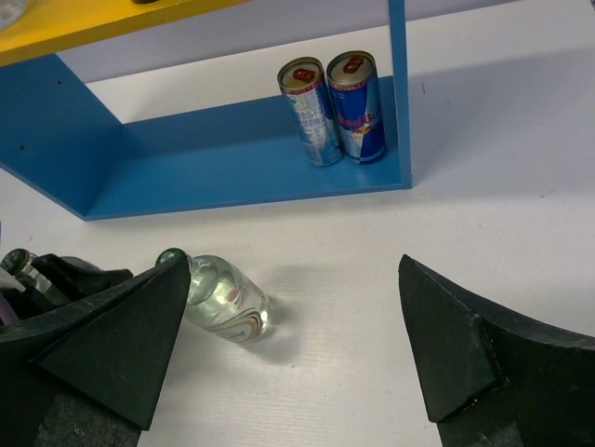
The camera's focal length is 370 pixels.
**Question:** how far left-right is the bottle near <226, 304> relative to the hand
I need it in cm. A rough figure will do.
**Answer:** For the bottle near <226, 304>: 7 centimetres to the left.

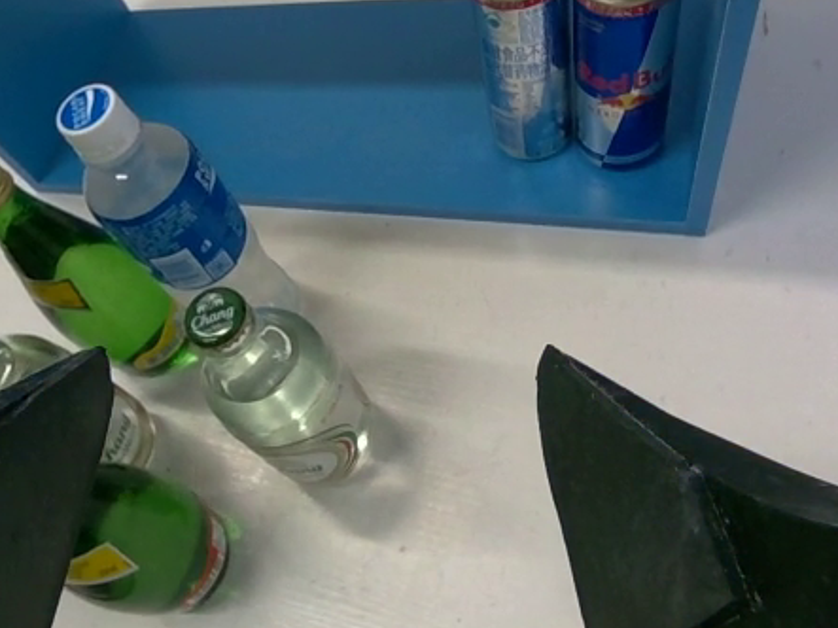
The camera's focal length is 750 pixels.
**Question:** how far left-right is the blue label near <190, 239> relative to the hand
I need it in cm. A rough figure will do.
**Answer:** For the blue label near <190, 239>: 7 centimetres to the left.

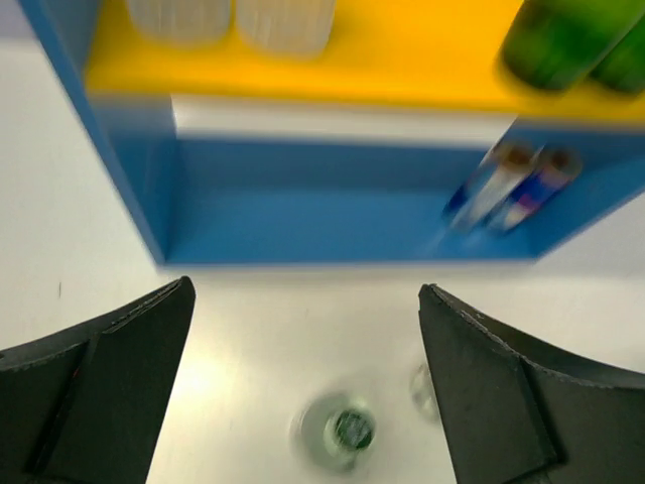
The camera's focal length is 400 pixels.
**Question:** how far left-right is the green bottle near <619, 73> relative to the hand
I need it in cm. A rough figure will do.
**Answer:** For the green bottle near <619, 73>: 22 centimetres to the right.

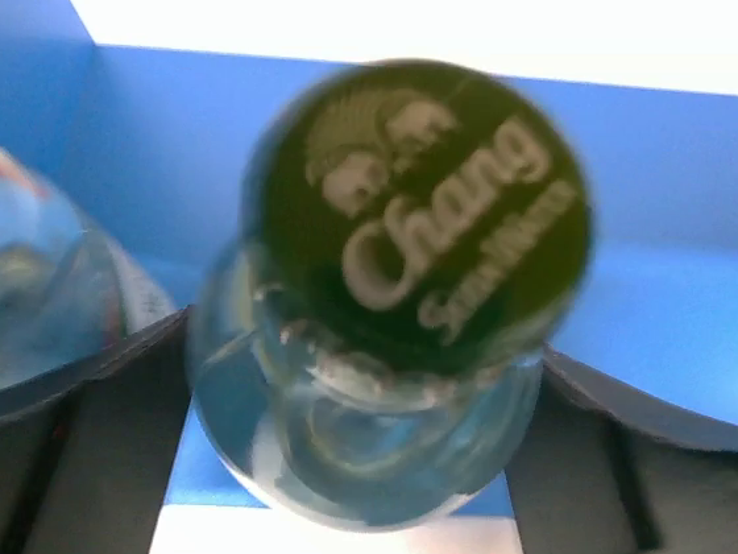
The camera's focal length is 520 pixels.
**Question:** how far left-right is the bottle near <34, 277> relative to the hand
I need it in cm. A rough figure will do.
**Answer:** For the bottle near <34, 277>: 6 centimetres to the left.

